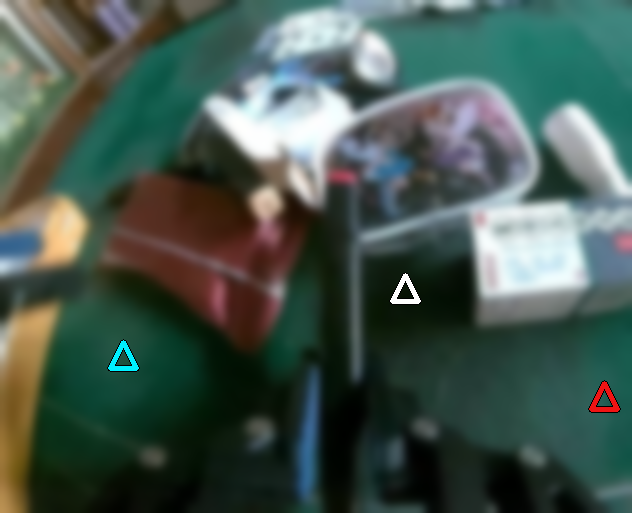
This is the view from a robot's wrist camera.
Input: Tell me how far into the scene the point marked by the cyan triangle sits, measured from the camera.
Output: Approximately 20.3 centimetres
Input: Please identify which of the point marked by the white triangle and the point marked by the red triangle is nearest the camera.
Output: The point marked by the red triangle
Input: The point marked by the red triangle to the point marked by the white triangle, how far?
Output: Approximately 9.9 centimetres
